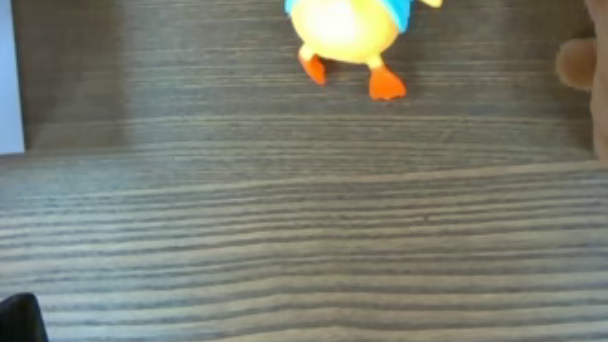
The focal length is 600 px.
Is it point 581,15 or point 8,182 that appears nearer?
point 581,15

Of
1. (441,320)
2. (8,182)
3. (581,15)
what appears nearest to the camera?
(581,15)

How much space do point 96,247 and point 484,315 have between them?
7.53 inches

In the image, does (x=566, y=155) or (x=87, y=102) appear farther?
(x=87, y=102)

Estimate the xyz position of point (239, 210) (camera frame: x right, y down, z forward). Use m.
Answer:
(-0.030, 0.018, 0.296)

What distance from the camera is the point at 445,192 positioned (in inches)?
10.99

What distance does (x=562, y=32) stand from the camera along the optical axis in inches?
10.38

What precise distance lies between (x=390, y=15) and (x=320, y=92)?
60 millimetres

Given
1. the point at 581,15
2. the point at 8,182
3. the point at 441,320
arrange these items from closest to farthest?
the point at 581,15
the point at 441,320
the point at 8,182

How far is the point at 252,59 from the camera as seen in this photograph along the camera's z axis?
0.944 feet

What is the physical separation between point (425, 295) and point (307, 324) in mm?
58

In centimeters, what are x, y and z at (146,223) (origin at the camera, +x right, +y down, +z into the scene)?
(-7.7, 2.5, 30.4)

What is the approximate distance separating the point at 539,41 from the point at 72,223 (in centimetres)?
24.4

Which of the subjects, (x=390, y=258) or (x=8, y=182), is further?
(x=8, y=182)

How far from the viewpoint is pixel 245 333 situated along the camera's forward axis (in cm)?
30.1

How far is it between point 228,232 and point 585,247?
6.61 inches

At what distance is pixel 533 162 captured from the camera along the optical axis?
271mm

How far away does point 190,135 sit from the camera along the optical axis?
29.6 cm

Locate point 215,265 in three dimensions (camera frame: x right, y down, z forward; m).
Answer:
(-0.042, 0.045, 0.300)

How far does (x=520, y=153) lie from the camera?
272mm

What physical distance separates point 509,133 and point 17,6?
0.827 ft

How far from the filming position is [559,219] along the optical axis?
0.272 meters

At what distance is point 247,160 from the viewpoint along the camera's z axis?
293 millimetres
